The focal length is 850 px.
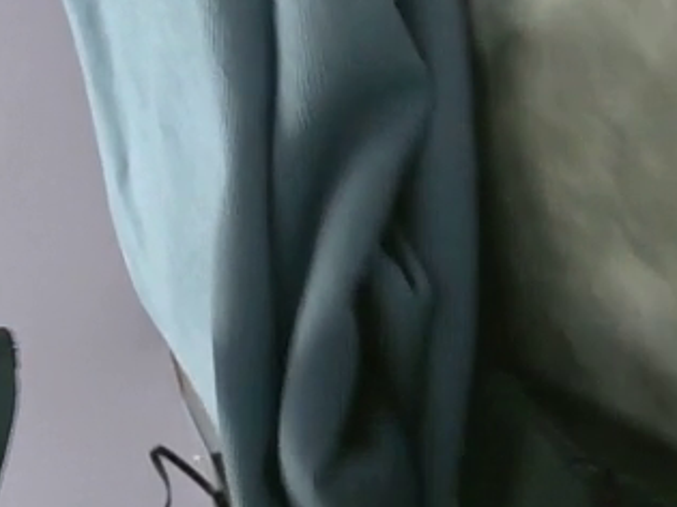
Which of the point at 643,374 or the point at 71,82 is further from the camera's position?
the point at 71,82

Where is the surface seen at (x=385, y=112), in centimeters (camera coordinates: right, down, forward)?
(0.6, -1.8, 10.7)

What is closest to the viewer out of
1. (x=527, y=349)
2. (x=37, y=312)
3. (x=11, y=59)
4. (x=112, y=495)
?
(x=527, y=349)

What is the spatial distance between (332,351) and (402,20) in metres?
0.04

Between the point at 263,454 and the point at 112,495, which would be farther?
the point at 112,495

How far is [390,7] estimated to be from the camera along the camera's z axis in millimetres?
103

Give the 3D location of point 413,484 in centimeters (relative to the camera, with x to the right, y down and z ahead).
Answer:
(1.1, 3.3, 12.3)

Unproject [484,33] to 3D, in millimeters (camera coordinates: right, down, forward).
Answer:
(19, -29, 111)

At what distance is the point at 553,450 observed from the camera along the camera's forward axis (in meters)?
0.09

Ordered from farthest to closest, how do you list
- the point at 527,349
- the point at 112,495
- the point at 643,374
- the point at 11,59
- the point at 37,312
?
the point at 112,495
the point at 37,312
the point at 11,59
the point at 527,349
the point at 643,374

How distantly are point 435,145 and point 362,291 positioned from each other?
21mm

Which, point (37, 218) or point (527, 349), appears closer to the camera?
point (527, 349)

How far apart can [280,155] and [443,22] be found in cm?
2.7

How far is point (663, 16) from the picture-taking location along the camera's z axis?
0.267ft

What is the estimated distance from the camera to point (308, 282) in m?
0.11

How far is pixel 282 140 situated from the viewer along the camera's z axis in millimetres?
107

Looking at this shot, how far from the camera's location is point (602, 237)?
0.10 metres

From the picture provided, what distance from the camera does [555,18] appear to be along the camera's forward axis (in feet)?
0.32

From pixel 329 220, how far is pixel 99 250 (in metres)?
0.71

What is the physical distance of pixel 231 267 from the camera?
111 millimetres

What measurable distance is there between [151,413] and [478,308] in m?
0.77

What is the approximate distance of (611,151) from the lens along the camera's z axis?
9.5 cm

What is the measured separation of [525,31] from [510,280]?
0.04 meters
